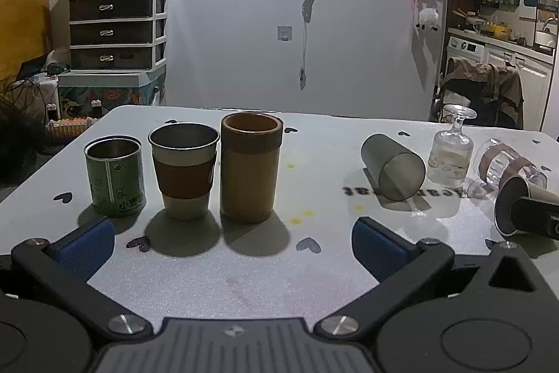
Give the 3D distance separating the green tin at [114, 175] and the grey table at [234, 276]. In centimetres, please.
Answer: Approx. 17.8 cm
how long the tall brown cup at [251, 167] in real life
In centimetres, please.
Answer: Approx. 13.2 cm
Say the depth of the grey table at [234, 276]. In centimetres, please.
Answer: Approx. 33.8 cm
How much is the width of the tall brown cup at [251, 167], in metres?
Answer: Approx. 0.065 m
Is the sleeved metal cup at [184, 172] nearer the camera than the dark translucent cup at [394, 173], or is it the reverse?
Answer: The sleeved metal cup
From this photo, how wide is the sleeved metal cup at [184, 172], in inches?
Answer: Approx. 2.6 in
